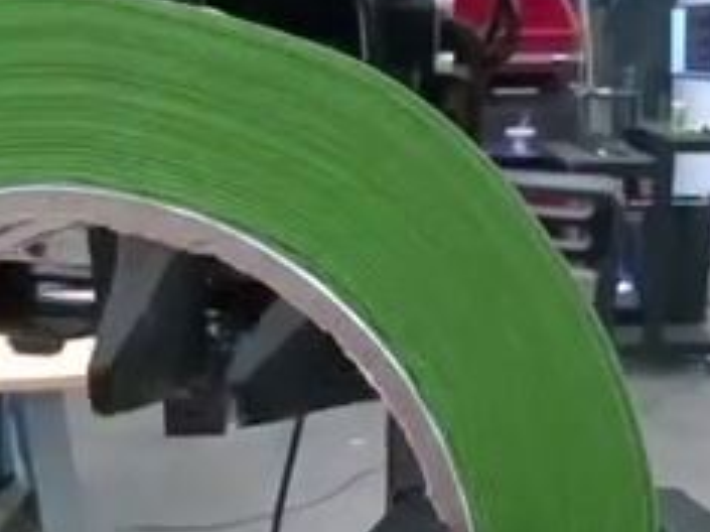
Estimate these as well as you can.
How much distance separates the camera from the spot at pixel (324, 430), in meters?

3.555

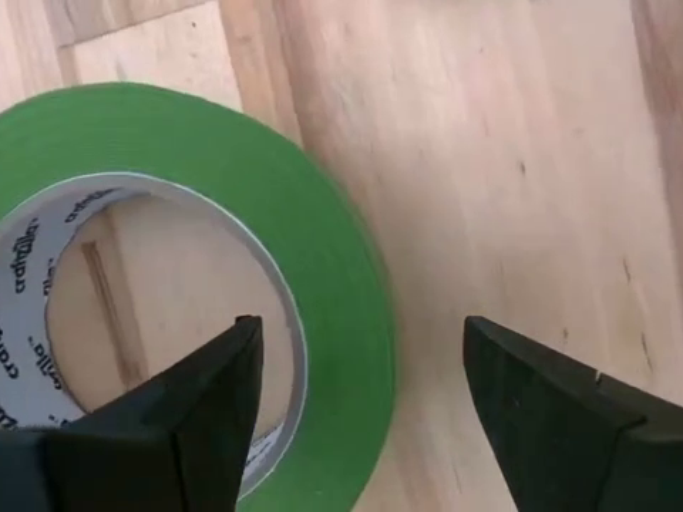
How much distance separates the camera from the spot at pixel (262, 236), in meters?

0.096

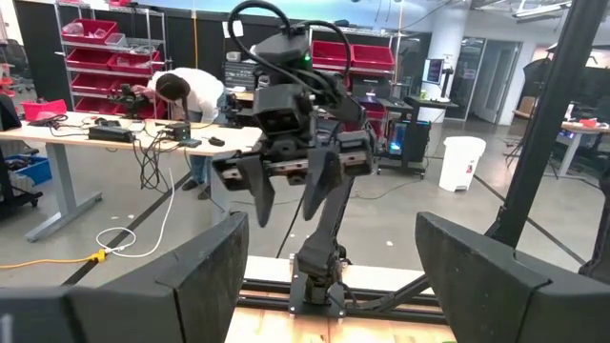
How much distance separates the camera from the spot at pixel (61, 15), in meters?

4.338

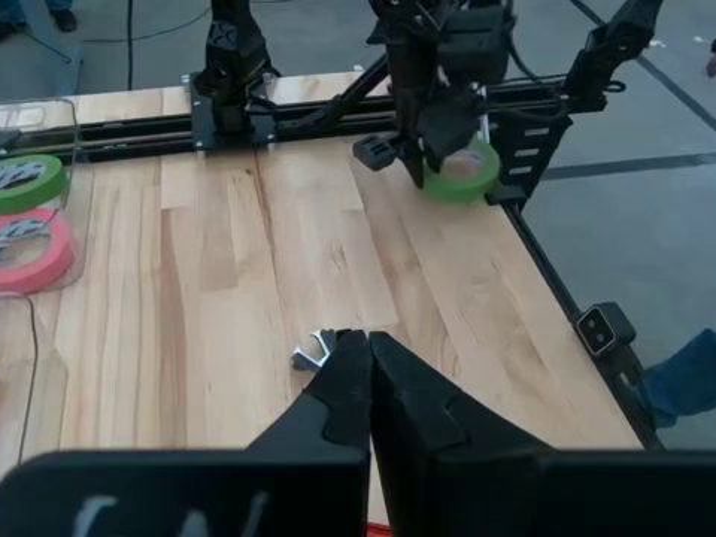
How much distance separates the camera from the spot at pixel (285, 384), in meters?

0.509

